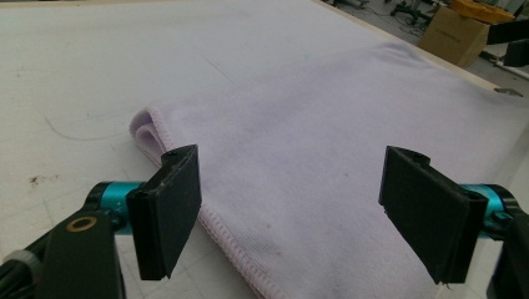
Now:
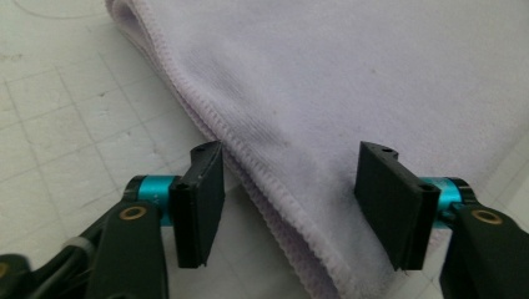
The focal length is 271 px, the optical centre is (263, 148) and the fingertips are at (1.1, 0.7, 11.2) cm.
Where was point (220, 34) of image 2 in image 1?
[224, 155]
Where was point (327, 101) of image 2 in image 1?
[313, 204]
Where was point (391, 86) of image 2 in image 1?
[361, 187]
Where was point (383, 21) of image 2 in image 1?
[352, 129]
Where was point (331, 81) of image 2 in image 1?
[314, 187]
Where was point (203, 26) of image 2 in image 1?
[211, 147]
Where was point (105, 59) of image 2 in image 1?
[128, 174]
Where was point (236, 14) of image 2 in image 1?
[236, 135]
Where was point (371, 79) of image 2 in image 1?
[345, 182]
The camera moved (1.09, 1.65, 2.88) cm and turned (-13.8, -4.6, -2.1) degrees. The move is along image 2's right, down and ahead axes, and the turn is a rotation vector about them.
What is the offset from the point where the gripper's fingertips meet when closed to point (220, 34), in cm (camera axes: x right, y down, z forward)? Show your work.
Same point in image 1: (224, 155)
Lens distortion: small
With the camera's turn undone = (224, 155) rotated by (13.8, 4.6, 2.1) degrees = (246, 88)
Parallax in y = 88 - 34 = 54 px
Pixels from centre = 88 - 148 = -60 px
Depth = (focal length * move down - pixels from centre * move ahead) / parallax = (271 * 1.65 - (-60) * 2.88) / 54 = (447.15 - (-172.8)) / 54 = 619.95 / 54 = 11.5 cm
Right of the camera = (x - centre x) * depth / focal length = (220 - 263) * 11.5 / 271 = -1.8 cm
Down from the camera = (y - centre y) * depth / focal length = (34 - 148) * 11.5 / 271 = -4.8 cm
From the fingertips = (right, down, depth) - fingertips = (-1.8, -4.8, 11.5) - (1.1, 0.7, 11.2) = (-2.9, -5.5, 0.3) cm
Would closing now pinch that exact spot? no
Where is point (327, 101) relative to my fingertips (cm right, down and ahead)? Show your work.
Same point in image 1: (313, 204)
Lens distortion: small
With the camera's turn undone = (313, 204) rotated by (13.8, 4.6, 2.1) degrees = (334, 141)
Parallax in y = 141 - 101 = 40 px
Pixels from centre = 141 - 148 = -7 px
Depth = (focal length * move down - pixels from centre * move ahead) / parallax = (271 * 1.65 - (-7) * 2.88) / 40 = (447.15 - (-20.16)) / 40 = 467.31 / 40 = 11.7 cm
Right of the camera = (x - centre x) * depth / focal length = (327 - 263) * 11.7 / 271 = 2.8 cm
Down from the camera = (y - centre y) * depth / focal length = (101 - 148) * 11.7 / 271 = -2.0 cm
From the fingertips = (right, down, depth) - fingertips = (2.8, -2.0, 11.7) - (1.1, 0.7, 11.2) = (1.7, -2.7, 0.5) cm
Would closing now pinch that exact spot? no
